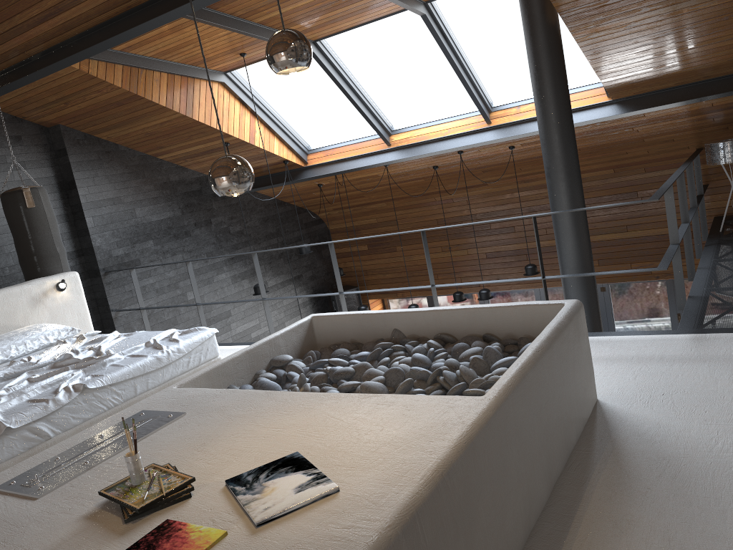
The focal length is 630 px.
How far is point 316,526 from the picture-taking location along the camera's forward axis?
1.71m

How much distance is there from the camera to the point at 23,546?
193 cm

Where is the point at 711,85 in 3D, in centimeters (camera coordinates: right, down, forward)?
(324, -176, 595)

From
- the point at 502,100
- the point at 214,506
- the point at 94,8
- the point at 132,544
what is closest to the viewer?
the point at 132,544

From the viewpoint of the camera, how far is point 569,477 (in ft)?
9.14

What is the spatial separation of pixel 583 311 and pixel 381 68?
4.43 metres

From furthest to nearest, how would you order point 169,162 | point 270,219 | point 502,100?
point 270,219, point 169,162, point 502,100

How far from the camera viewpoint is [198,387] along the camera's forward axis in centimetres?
344

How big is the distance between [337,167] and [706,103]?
14.0 ft

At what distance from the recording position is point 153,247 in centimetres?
802

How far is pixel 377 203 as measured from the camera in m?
10.3

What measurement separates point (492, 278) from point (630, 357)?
5920 mm

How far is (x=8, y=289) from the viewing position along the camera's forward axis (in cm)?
516

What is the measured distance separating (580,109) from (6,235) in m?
6.16

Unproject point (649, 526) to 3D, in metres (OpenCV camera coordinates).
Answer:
(1.05, 0.93, 2.35)

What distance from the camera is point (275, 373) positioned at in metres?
3.80

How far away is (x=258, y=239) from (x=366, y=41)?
395 centimetres

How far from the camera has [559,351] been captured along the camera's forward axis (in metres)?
2.95

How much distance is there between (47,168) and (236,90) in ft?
7.55

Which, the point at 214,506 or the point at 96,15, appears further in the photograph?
the point at 96,15

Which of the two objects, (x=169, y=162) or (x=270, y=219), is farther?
(x=270, y=219)

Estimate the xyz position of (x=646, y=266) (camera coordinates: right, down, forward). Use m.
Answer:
(3.83, -0.10, 8.70)

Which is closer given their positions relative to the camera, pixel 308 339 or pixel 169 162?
pixel 308 339
